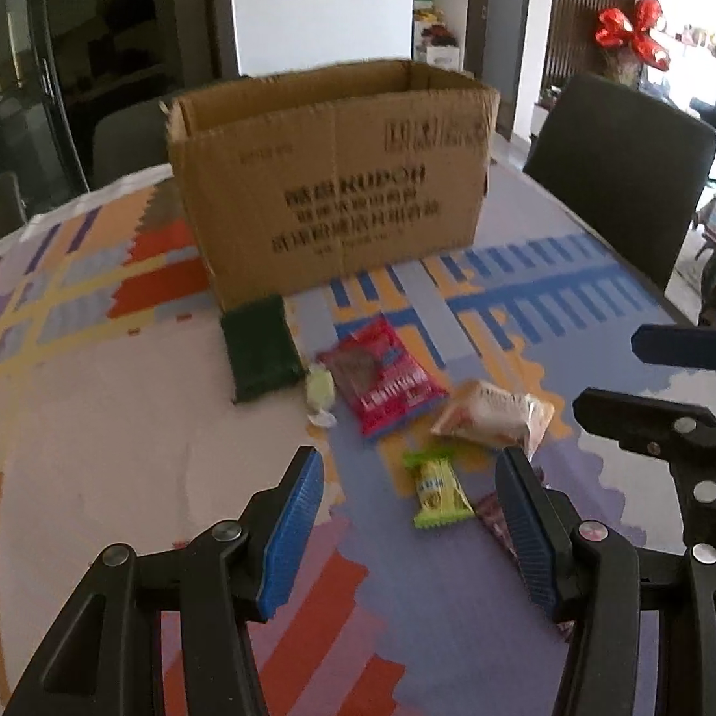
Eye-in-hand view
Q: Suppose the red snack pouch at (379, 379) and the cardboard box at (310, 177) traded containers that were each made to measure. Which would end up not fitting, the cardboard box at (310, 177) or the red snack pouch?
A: the cardboard box
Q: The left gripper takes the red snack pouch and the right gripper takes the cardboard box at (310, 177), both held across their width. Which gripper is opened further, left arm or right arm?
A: right arm
